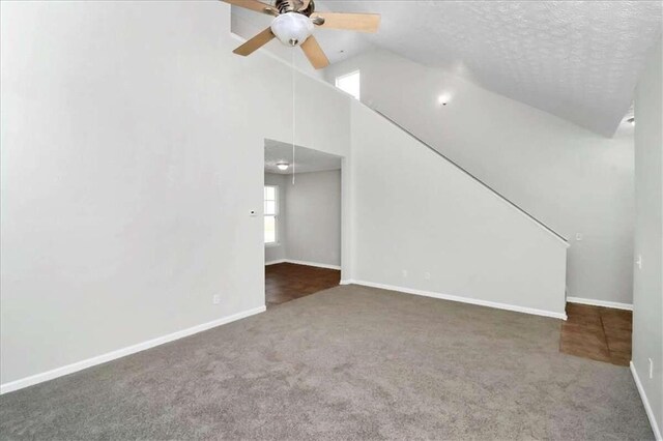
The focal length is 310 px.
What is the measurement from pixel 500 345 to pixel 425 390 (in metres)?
1.38

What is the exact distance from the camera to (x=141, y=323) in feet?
10.4

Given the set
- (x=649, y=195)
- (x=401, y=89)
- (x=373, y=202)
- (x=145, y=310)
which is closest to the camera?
(x=649, y=195)

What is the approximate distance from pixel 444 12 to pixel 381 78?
12.9ft

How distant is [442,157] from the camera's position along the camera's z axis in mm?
5172

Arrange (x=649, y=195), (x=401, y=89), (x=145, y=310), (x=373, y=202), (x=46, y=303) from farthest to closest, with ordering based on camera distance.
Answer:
1. (x=401, y=89)
2. (x=373, y=202)
3. (x=145, y=310)
4. (x=46, y=303)
5. (x=649, y=195)

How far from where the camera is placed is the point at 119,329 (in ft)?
9.96

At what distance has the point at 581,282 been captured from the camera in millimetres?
5117

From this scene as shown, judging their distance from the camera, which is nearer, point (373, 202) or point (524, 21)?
point (524, 21)

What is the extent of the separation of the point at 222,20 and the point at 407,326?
4.44 metres

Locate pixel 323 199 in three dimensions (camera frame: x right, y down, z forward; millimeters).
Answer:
(-203, -555, 8148)

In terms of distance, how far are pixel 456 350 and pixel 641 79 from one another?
2.84m

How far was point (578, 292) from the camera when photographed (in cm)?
515

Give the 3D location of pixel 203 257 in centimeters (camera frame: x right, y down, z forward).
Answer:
(-153, 44, 372)

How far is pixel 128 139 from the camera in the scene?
3.08 metres

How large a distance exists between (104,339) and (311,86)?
4414 mm

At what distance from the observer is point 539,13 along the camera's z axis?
2.55 metres

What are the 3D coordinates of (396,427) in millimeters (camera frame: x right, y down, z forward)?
(427, 1362, 2053)

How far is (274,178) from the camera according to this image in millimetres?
8508

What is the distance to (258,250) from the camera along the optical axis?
14.3 feet

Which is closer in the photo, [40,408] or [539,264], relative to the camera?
[40,408]

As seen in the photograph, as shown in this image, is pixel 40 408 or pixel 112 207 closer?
pixel 40 408

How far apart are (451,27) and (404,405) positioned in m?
4.23
